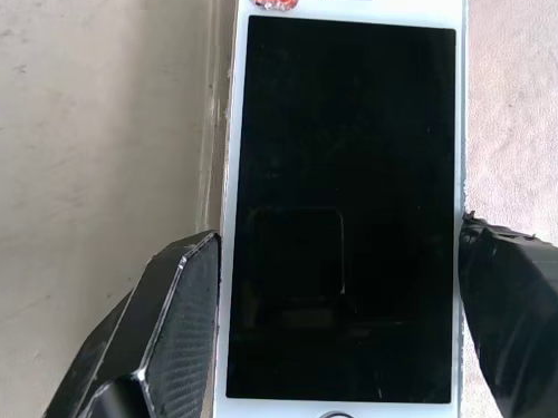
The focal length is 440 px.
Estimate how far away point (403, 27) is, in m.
0.104
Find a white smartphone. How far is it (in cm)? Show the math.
Location: (338, 346)
Endpoints: (223, 211), (460, 219)
Span in the image = √((460 − 223)² + (219 − 211)²) = 237 px
Real span ≈ 5.2 cm
Depth = focal length × real span / span in the image = 440 × 5.2 / 237 = 9.7 cm
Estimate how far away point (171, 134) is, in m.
0.113
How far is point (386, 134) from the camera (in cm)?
10.0
